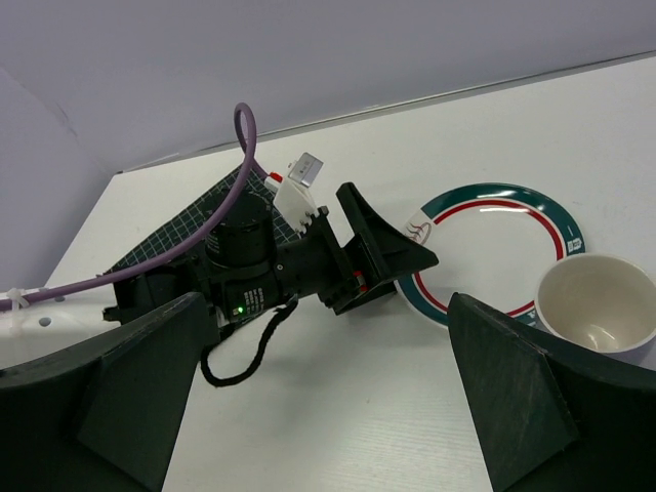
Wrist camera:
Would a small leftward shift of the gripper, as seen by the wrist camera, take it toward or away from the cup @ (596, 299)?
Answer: away from
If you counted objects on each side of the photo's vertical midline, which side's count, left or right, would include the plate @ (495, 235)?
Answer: right
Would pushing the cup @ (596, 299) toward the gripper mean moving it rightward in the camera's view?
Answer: no
